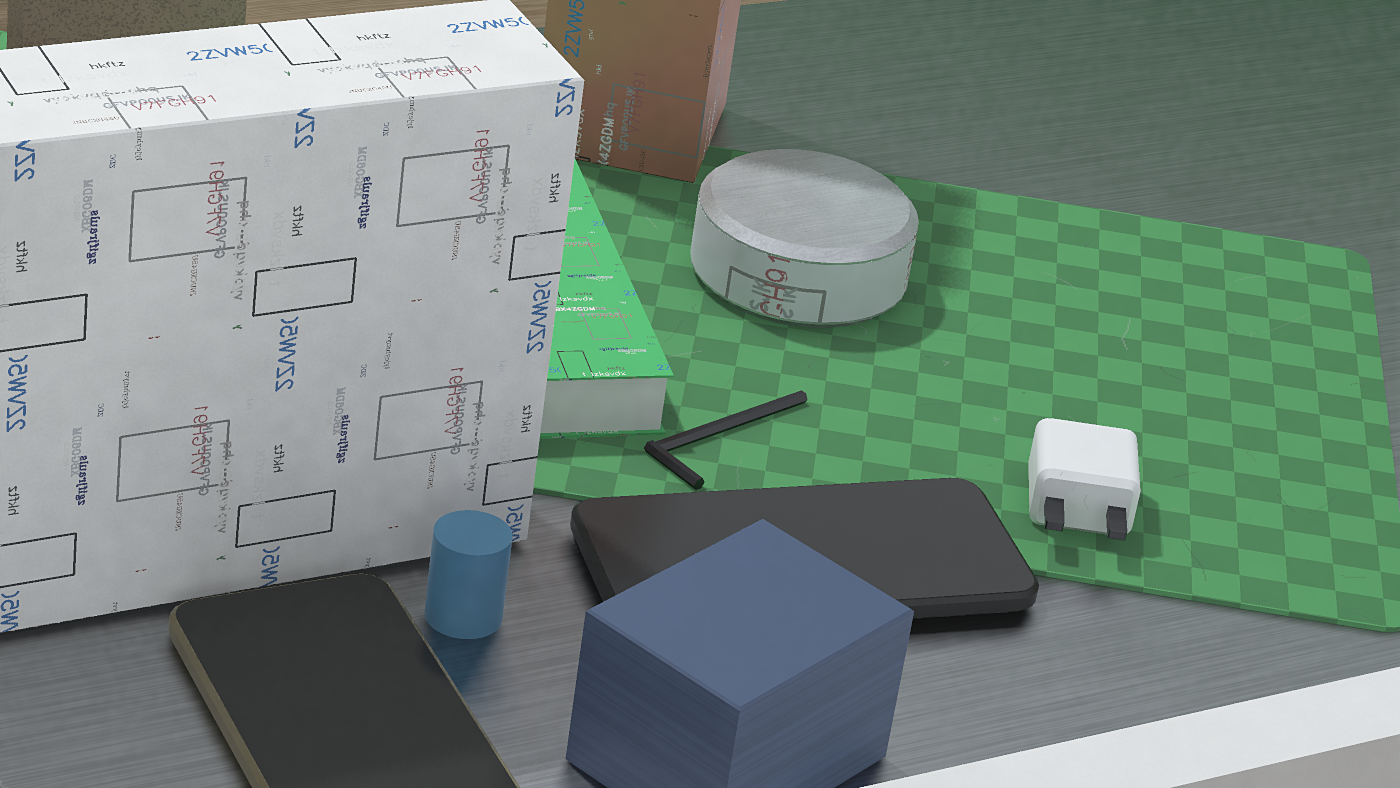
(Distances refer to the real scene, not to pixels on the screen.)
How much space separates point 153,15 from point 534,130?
0.25m

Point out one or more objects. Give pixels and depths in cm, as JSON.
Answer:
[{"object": "box", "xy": [739, 672], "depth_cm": 107.4}, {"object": "phone", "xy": [852, 524], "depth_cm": 123.8}]

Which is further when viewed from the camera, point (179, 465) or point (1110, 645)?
point (1110, 645)

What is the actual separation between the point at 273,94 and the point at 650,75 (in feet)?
1.17

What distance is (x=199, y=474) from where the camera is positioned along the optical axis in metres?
1.14

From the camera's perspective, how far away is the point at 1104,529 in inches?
49.78

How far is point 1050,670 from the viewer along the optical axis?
3.929ft

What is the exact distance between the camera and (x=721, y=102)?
1492 mm

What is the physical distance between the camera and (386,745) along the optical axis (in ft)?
3.62

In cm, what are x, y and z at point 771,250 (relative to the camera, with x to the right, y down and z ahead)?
(2.7, -5.4, 134.5)

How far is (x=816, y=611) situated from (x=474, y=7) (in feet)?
0.74

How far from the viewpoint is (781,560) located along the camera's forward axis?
1.13 metres

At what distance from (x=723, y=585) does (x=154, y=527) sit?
0.18 meters

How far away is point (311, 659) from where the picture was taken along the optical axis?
3.728 feet

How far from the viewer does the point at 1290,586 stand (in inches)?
49.43

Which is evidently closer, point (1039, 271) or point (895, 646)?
point (895, 646)

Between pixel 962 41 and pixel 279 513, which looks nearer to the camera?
pixel 279 513

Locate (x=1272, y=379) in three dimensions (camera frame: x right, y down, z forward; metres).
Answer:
(0.219, -0.006, 1.376)
